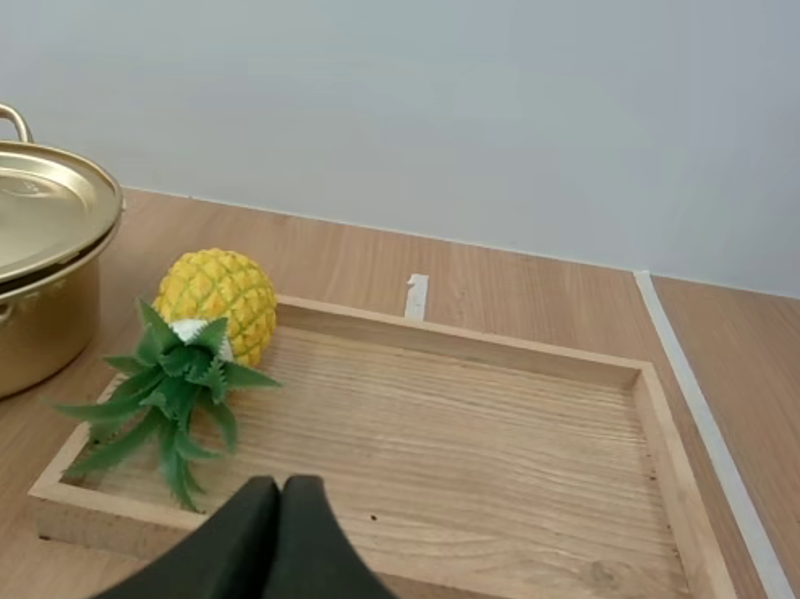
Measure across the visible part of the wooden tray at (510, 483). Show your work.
Physical size ≈ 20.0 cm
Edges: (242, 432), (710, 528)
Apparent size = √((710 - 242)² + (528 - 432)²) = 478 px
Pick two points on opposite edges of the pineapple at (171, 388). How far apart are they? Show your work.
Physical size ≈ 10.4 cm
Edges: (127, 456), (254, 264)
Apparent size = √((254 - 127)² + (456 - 264)²) = 230 px
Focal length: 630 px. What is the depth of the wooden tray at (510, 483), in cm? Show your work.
Depth = focal length · physical size / apparent size = 630 · 20.0 / 478 = 26.4 cm
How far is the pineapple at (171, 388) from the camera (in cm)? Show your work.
Depth = focal length · physical size / apparent size = 630 · 10.4 / 230 = 28.5 cm
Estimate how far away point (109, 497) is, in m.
0.233
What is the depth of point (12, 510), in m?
0.250
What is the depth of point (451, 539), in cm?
25.1
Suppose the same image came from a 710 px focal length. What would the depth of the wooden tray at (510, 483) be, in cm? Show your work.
Depth = focal length · physical size / apparent size = 710 · 20.0 / 478 = 29.7 cm
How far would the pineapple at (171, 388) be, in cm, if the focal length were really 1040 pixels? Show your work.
Depth = focal length · physical size / apparent size = 1040 · 10.4 / 230 = 47.0 cm
